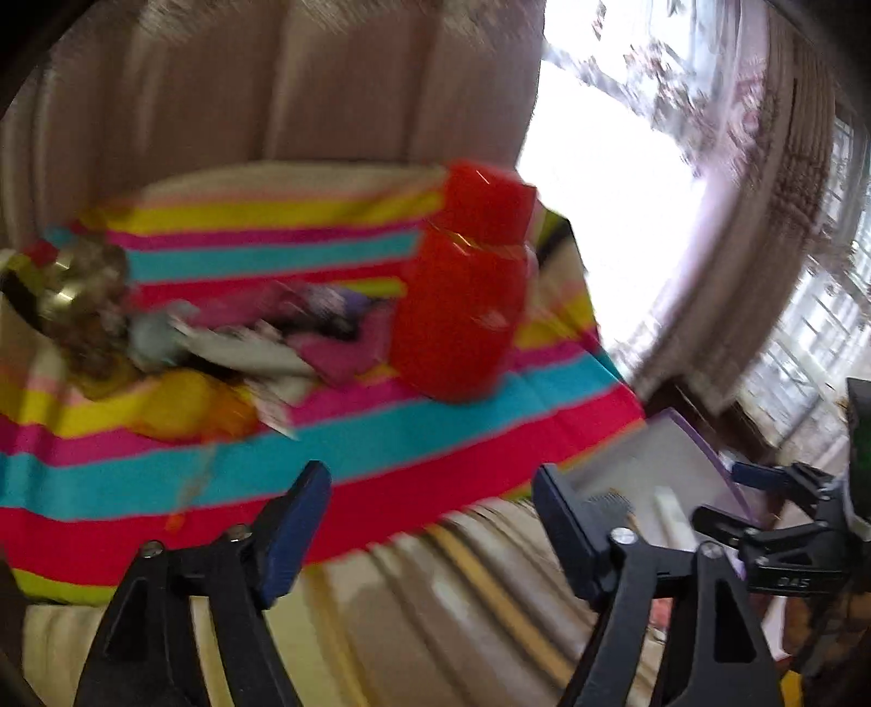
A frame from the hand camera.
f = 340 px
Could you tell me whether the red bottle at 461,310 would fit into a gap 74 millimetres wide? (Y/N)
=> N.
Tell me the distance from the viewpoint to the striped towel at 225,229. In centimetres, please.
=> 47.3 centimetres.
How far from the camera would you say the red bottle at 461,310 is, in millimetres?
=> 279 millimetres.
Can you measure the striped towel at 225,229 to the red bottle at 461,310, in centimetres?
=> 47.9 centimetres.
